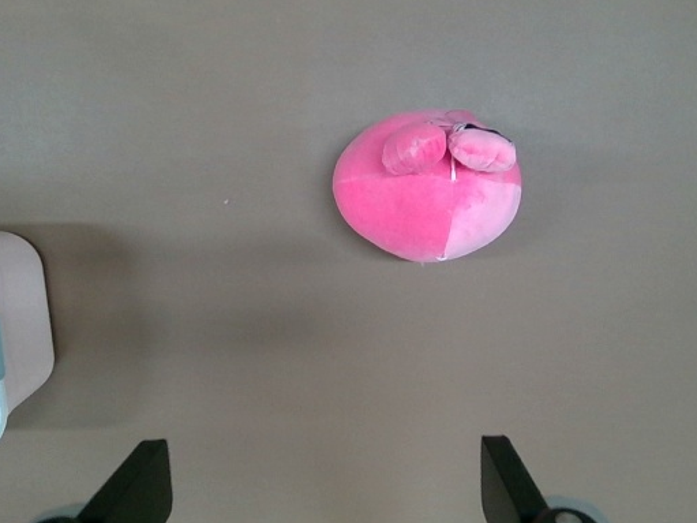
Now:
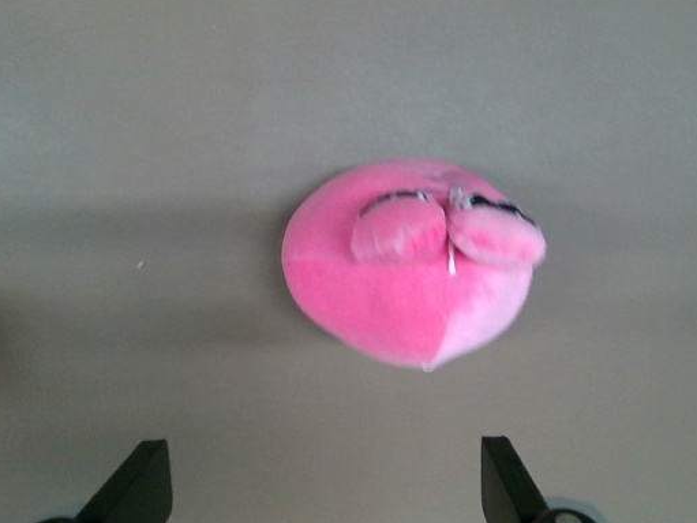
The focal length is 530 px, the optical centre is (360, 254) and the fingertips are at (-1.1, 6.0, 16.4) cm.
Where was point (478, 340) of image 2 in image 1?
[477, 235]
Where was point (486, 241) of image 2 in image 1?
[473, 149]
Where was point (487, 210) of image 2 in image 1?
[475, 131]
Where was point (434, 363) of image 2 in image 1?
[446, 254]
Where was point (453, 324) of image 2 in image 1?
[456, 218]
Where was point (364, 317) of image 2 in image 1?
[393, 217]
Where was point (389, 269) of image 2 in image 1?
[409, 178]
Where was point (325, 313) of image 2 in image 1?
[365, 219]
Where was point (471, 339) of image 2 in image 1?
[471, 233]
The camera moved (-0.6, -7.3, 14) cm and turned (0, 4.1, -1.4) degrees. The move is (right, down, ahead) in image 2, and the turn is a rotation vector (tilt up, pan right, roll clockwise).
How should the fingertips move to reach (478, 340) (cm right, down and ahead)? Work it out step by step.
Same point in image 1: (477, 235)
Lens distortion: small
With the camera's turn undone = (477, 235) rotated by (0, -4.1, 1.4) degrees = (438, 238)
Disparity in y = 238 - 340 = -102 px
Pixels from centre = 238 - 254 = -16 px
Depth = (focal length * move down - pixels from centre * move ahead) / disparity = (530 * (-7.3) - (-16) * 14) / (-102) = (-3869 - (-224)) / (-102) = -3645 / (-102) = 35.7 cm
Right of the camera = (x - centre x) * depth / focal length = (478 - 360) * 35.7 / 530 = 7.9 cm
Down from the camera = (y - centre y) * depth / focal length = (340 - 254) * 35.7 / 530 = 5.8 cm
Offset = (right, down, depth) - fingertips = (7.9, 5.8, 35.7) - (-1.1, 6.0, 16.4) = (9.0, -0.2, 19.3) cm
Between the fingers? no
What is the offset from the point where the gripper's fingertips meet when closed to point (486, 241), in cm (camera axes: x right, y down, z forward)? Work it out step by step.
Same point in image 1: (473, 149)
Lens distortion: small
With the camera's turn undone = (473, 149) rotated by (0, -4.1, 1.4) degrees = (436, 153)
Disparity in y = 153 - 241 = -88 px
Pixels from centre = 153 - 254 = -101 px
Depth = (focal length * move down - pixels from centre * move ahead) / disparity = (530 * (-7.3) - (-101) * 14) / (-88) = (-3869 - (-1414)) / (-88) = -2455 / (-88) = 27.9 cm
Right of the camera = (x - centre x) * depth / focal length = (486 - 360) * 27.9 / 530 = 6.6 cm
Down from the camera = (y - centre y) * depth / focal length = (241 - 254) * 27.9 / 530 = -0.7 cm
Offset = (right, down, depth) - fingertips = (6.6, -0.7, 27.9) - (-1.1, 6.0, 16.4) = (7.7, -6.7, 11.5) cm
Between the fingers? no
